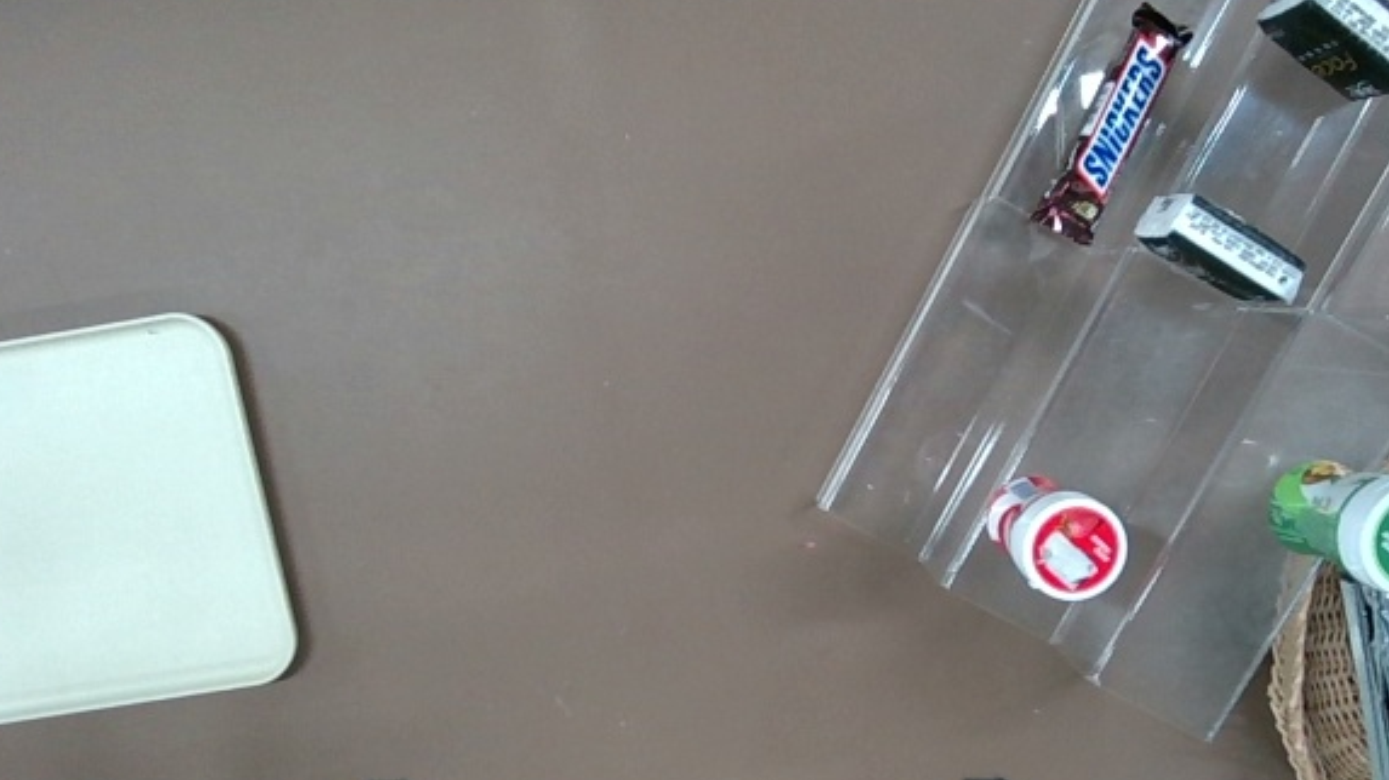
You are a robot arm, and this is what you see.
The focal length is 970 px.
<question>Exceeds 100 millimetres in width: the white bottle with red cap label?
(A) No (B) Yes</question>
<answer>A</answer>
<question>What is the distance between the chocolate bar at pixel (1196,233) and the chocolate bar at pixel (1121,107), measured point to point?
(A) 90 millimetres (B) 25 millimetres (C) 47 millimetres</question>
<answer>A</answer>
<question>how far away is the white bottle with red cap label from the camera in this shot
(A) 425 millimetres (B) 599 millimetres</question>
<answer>A</answer>
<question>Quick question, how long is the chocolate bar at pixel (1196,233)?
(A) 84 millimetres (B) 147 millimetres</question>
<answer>A</answer>
